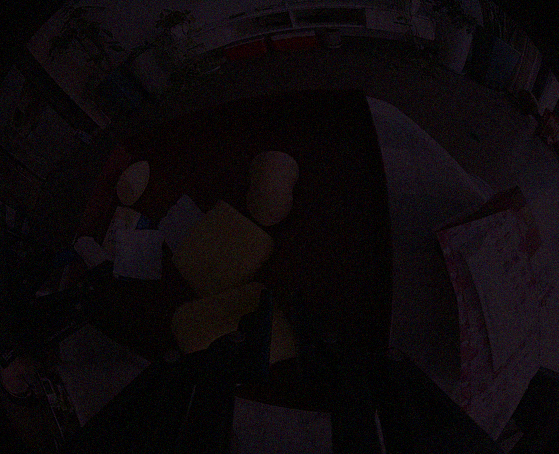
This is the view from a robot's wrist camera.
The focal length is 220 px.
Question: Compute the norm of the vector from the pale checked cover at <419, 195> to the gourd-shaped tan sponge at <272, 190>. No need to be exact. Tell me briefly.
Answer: Roughly 13 cm in a straight line.

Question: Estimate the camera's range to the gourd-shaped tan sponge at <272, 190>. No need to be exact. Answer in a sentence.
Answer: Its depth is about 15 cm.

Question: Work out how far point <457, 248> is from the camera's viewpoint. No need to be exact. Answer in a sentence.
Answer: Point <457, 248> sits about 9 cm away.

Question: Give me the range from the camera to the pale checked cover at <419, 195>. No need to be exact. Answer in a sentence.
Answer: The depth is 15 cm.

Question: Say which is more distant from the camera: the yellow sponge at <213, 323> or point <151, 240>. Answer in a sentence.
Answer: Point <151, 240> is the more distant one.

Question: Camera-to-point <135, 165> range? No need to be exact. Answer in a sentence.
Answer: I'd estimate 21 cm.

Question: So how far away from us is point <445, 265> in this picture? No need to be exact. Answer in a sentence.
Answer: It's about 13 cm away.

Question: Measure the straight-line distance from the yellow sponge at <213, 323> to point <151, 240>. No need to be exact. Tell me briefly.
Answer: Just about 13 cm.

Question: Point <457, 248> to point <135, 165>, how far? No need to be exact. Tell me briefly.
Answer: Estimated: 32 cm.

